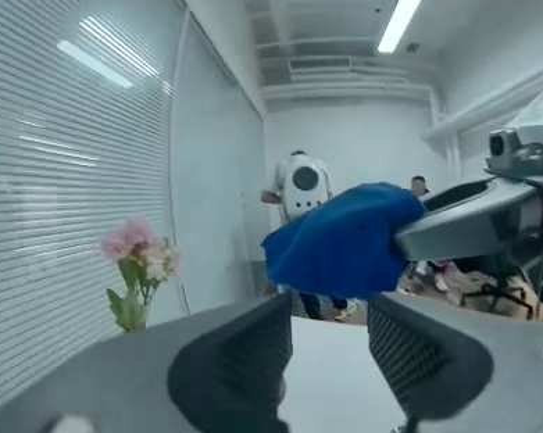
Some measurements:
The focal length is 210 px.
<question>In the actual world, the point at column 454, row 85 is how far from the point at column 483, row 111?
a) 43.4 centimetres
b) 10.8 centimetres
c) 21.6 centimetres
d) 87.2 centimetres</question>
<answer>d</answer>
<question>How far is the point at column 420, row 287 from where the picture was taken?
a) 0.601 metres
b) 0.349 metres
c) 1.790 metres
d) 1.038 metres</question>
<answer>c</answer>
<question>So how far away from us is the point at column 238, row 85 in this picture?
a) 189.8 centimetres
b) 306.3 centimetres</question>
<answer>a</answer>
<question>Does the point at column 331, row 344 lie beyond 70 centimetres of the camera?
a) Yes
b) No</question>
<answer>b</answer>
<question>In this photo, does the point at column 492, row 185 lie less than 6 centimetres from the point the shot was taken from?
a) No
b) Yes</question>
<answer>a</answer>
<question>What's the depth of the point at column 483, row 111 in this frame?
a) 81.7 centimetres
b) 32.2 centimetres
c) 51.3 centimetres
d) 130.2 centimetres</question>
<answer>d</answer>
